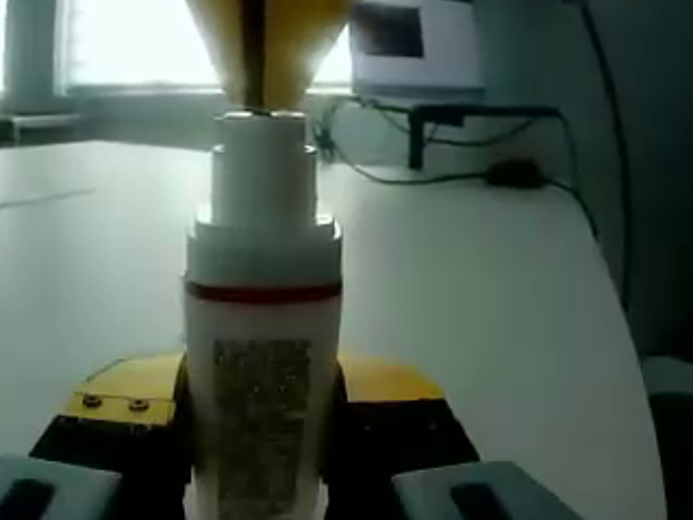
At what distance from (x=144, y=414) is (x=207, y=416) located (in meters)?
0.01

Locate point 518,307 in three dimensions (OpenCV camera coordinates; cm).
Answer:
(9.9, 3.1, 25.2)

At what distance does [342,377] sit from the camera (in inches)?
3.90

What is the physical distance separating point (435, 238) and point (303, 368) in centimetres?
31.8

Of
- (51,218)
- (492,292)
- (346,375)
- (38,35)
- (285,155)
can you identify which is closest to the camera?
(285,155)

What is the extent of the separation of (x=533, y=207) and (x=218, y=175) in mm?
495

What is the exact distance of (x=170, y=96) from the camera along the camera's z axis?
1662 mm

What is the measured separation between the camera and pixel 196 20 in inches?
2.67

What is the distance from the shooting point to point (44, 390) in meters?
0.14

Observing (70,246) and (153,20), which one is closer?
(70,246)

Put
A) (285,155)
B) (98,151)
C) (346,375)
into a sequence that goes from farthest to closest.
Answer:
(98,151), (346,375), (285,155)

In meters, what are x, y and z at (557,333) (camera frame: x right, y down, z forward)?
(0.109, 0.042, 0.219)

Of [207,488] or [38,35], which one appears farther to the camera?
[38,35]

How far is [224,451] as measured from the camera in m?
0.09

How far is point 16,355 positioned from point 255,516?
0.14m

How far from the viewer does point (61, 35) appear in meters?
1.84

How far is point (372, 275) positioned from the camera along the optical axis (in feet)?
0.99

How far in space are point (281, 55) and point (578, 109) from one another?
1.15 meters

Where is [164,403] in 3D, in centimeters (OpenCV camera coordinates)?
(-3.2, 2.8, 7.9)

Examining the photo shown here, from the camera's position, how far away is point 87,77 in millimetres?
1848

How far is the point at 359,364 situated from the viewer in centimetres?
10.4

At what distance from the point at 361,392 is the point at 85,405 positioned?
0.05 metres

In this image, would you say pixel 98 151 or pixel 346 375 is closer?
pixel 346 375
